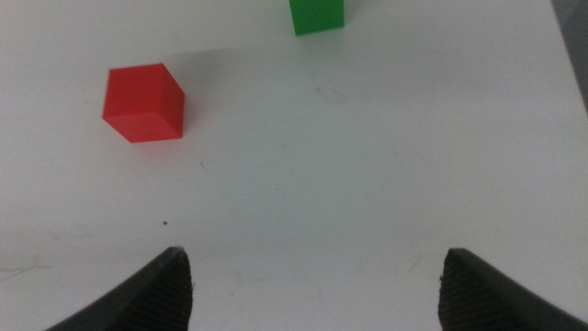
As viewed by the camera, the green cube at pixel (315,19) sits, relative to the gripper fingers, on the right.
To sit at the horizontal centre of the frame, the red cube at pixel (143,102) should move right.
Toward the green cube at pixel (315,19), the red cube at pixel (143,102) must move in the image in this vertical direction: up.
